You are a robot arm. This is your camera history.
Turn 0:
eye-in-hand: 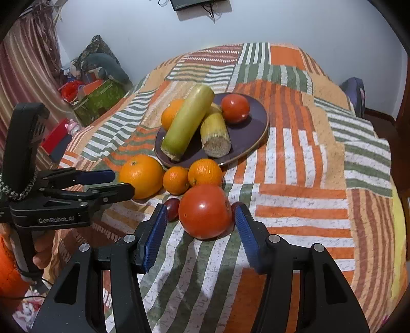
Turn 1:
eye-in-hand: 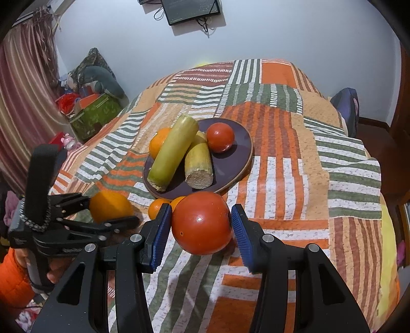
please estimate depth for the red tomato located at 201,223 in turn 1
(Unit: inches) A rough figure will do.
around 4in

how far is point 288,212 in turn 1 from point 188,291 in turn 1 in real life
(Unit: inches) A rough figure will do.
around 5in

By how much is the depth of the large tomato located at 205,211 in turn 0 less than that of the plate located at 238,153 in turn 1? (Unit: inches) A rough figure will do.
4in

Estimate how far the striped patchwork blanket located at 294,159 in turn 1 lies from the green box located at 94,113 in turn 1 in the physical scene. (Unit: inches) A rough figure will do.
around 62in

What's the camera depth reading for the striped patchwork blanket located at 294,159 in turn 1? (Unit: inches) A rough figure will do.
around 8in

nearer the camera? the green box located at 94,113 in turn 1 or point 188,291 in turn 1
point 188,291 in turn 1

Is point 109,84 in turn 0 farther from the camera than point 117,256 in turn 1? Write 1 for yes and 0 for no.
1

